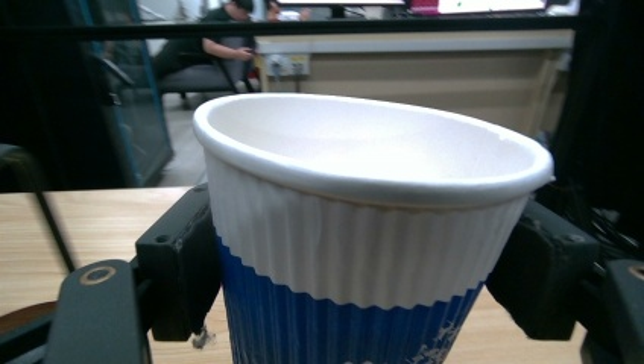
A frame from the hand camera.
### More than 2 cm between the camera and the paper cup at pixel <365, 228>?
Yes.

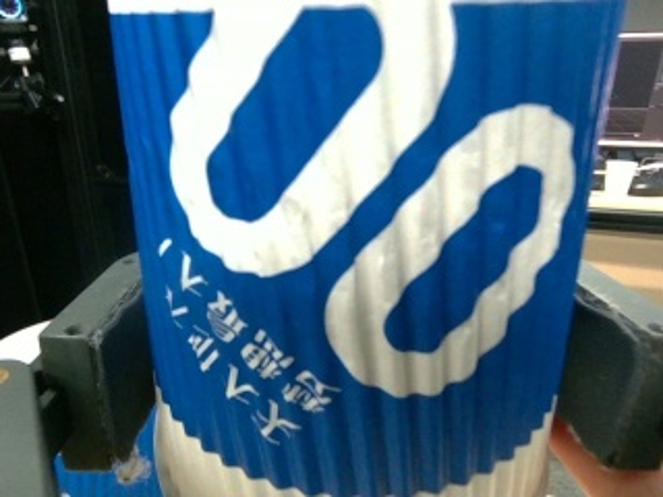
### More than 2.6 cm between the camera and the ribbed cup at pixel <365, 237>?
Yes.

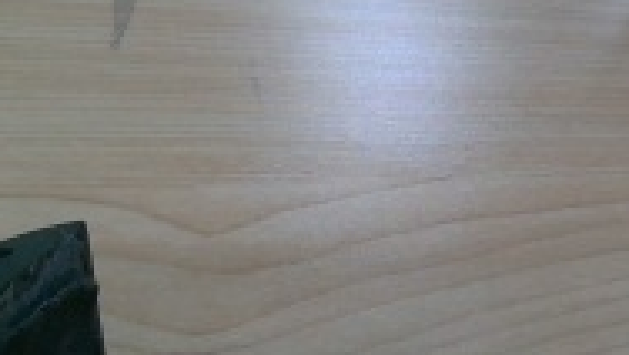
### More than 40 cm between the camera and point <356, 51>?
No.

